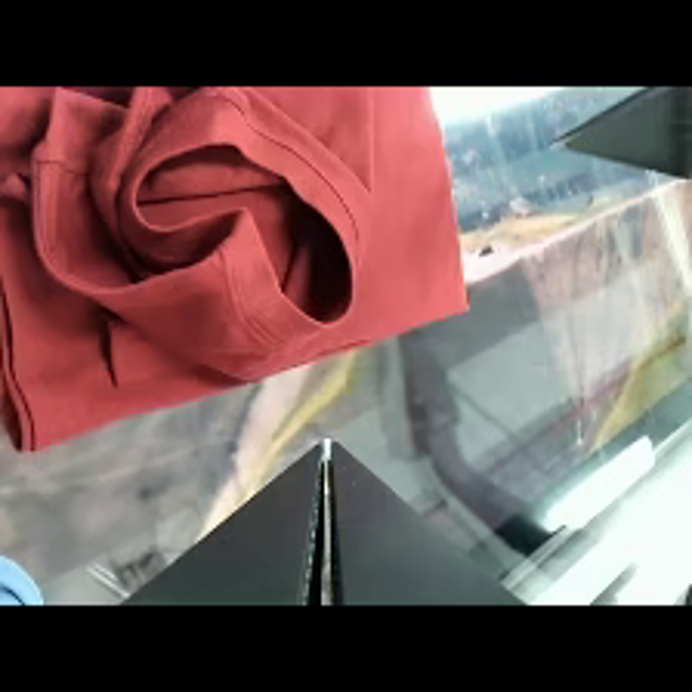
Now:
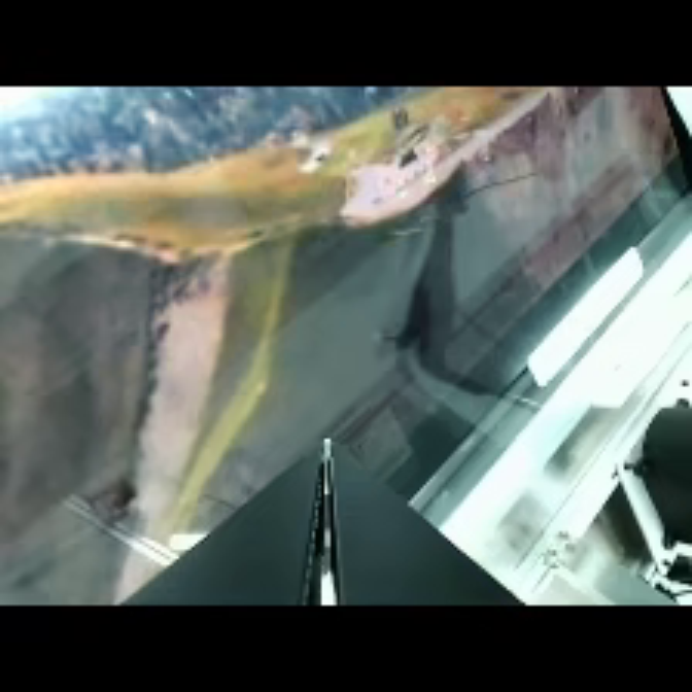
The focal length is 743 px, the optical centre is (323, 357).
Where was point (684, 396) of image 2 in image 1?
out of view
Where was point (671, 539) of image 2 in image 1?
out of view
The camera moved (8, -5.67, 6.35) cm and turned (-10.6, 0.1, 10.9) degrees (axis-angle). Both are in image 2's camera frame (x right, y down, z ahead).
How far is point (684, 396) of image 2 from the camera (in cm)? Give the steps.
Match in image 1: out of view, so can't triangulate
Estimated depth ≈ 73.5 cm
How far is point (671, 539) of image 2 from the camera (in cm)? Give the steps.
Match in image 1: out of view, so can't triangulate
Estimated depth ≈ 72.0 cm
